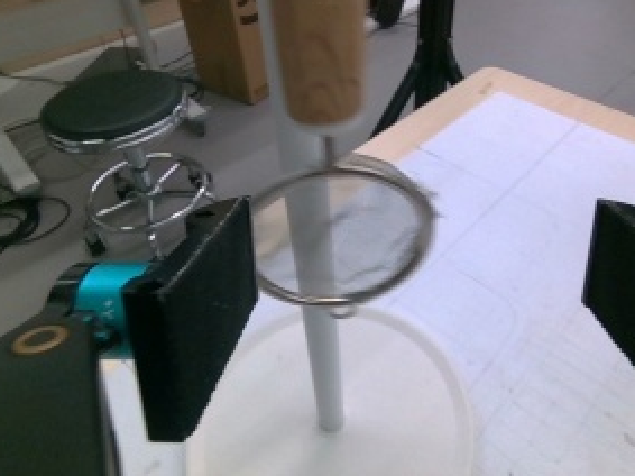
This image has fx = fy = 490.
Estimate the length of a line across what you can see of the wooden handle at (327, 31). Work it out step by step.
Actual size ~ 2.8 cm
Endpoints: (274, 31), (362, 31)
Size in pixels = 362 - 274 = 88 px
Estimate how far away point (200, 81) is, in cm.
206.4
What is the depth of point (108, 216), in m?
1.444
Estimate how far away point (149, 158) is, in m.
1.491
